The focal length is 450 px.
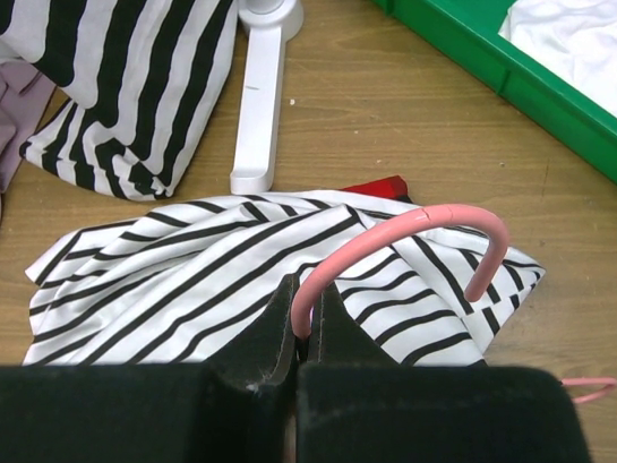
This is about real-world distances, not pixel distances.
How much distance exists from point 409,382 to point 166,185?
1.113 ft

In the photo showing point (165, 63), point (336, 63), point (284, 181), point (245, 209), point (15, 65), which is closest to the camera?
point (245, 209)

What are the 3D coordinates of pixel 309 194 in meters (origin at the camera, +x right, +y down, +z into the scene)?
(0.001, -0.026, 0.312)

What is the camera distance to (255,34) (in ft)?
1.29

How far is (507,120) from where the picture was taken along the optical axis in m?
0.35

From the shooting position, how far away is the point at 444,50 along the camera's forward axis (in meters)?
0.37

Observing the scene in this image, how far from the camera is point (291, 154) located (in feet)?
1.24

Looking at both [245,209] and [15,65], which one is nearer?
[245,209]

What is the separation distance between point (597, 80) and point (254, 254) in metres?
0.29

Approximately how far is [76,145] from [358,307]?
0.29 m

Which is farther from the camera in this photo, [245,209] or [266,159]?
[266,159]

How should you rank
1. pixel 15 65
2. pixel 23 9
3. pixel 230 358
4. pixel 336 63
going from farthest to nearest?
pixel 15 65 → pixel 336 63 → pixel 23 9 → pixel 230 358

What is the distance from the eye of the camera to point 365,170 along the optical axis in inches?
14.24

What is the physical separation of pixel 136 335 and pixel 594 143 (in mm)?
344

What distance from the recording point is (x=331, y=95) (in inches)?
15.25

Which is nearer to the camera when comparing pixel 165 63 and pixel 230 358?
pixel 230 358

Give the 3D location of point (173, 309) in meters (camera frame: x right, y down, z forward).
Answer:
(-0.089, 0.052, 0.298)

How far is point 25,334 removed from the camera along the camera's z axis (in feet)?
1.20

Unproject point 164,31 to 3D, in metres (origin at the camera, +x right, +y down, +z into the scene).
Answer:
(-0.104, -0.145, 0.323)

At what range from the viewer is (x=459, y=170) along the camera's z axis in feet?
1.14

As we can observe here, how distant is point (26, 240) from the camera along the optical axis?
0.39 metres

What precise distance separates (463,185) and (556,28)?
15.1 cm

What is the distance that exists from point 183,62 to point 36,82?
0.20 m
